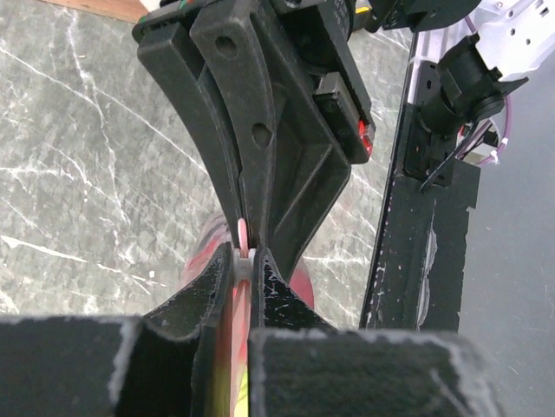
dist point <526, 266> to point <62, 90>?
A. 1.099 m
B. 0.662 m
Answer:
B.
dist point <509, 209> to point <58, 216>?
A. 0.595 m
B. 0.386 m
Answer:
A.
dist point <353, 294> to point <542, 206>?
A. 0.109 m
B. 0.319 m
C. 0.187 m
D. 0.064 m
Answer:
B.
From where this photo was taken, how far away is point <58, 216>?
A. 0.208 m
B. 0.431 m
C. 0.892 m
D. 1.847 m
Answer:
B.
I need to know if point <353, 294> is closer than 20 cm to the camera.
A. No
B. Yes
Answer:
A.
